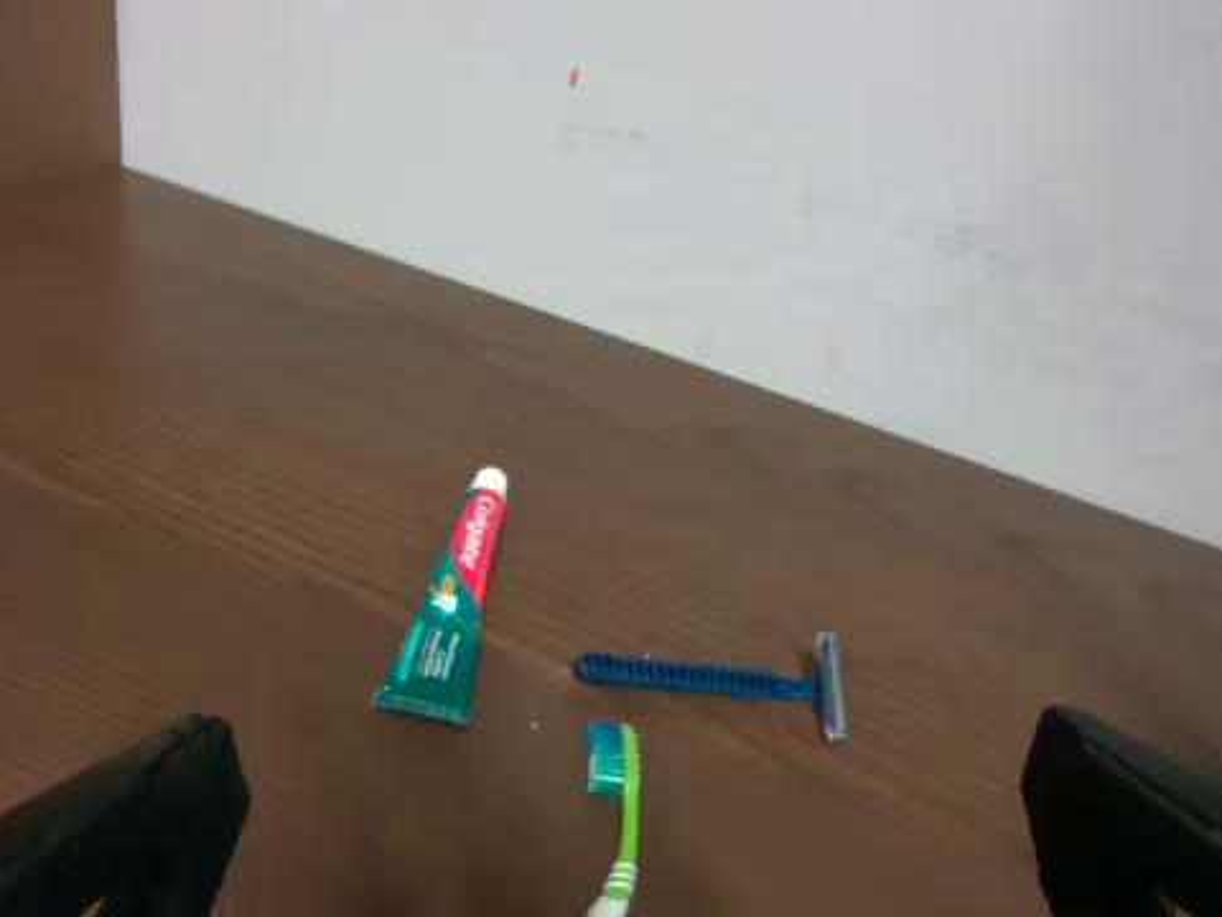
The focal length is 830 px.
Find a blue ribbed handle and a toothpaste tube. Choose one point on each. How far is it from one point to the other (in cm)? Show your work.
Blue ribbed handle: at (599, 666), depth ≈ 33.3 cm
Toothpaste tube: at (423, 689), depth ≈ 29.6 cm
Offset in the image plane ≈ 6.2 cm
Depth offset = 33.3 - 29.6 = 3.7 cm
Total distance = sqrt(offset in the image plane^2 + depth offset^2) = sqrt(6.2^2 + 3.7^2) = 7.2 cm
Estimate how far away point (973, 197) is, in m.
0.53
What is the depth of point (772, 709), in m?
0.34
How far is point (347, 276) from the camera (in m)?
0.60
